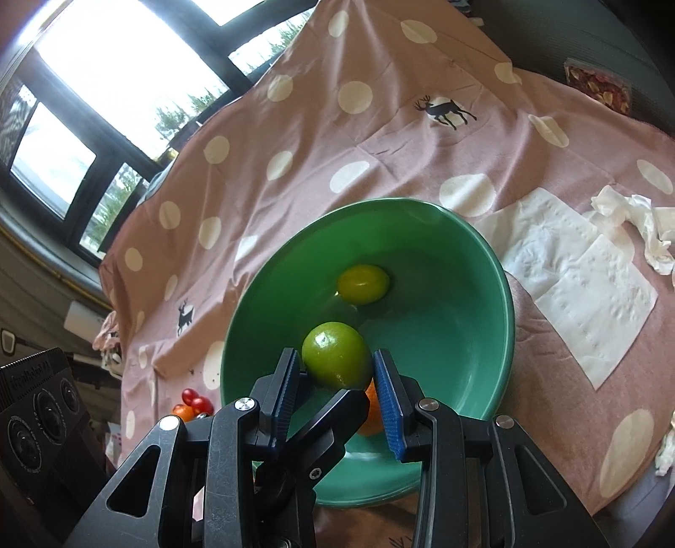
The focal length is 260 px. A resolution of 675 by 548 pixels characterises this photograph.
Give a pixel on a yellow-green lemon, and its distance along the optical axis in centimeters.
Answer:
(363, 283), 21.9 centimeters

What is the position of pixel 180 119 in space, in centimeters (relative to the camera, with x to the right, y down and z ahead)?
(-75.8, -82.8, 89.1)

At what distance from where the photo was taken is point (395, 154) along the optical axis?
1.083 ft

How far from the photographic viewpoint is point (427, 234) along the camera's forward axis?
0.17 metres

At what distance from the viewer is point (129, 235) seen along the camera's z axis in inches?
20.97

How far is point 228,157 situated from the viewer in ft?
1.57

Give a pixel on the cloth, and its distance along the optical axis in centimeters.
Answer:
(380, 139), 36.4 centimeters

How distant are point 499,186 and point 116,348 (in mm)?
1030

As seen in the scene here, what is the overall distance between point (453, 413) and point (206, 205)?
1.895 feet

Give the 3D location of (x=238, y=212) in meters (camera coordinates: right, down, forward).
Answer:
(-0.189, -0.150, 0.464)

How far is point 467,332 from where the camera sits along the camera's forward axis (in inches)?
6.46

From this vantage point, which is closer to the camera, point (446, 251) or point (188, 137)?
point (446, 251)

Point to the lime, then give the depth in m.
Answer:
(336, 361), 0.110 m

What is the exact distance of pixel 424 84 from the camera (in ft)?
1.05

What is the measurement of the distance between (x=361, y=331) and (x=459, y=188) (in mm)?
185

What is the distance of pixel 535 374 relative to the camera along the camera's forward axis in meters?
0.13

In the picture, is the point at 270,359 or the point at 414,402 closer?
the point at 414,402

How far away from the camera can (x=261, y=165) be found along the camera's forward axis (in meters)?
0.47

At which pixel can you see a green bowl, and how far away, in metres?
(498, 270), 0.108 metres

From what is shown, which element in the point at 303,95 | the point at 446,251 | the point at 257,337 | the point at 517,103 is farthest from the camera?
the point at 303,95

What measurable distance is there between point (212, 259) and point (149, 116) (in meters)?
1.05
